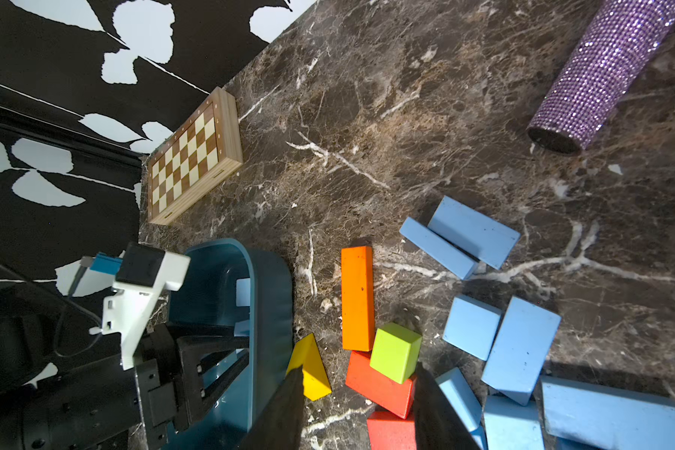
If someone viewed this photo upside down, would the glitter tube look higher than the blue block at (x=528, y=329) to them?
no

If you stuck a marker halfway between the blue brick at (x=461, y=264) and the glitter tube, which side of the marker would the blue brick at (x=461, y=264) be on, left or right?
left

Placing a thin print of this photo face up on a lightbox and looking down, which side would the blue block at (x=528, y=329) appear on: right or left?
right

To bring the blue brick at (x=461, y=264) to the middle of the view, should the image content be dragged left or right?
left

Rejecting the object shown higher in the frame, which of the blue brick at (x=461, y=264) or the glitter tube would be chosen?
the blue brick

Would rotating the camera to the left push the glitter tube further from the centre of view?
yes

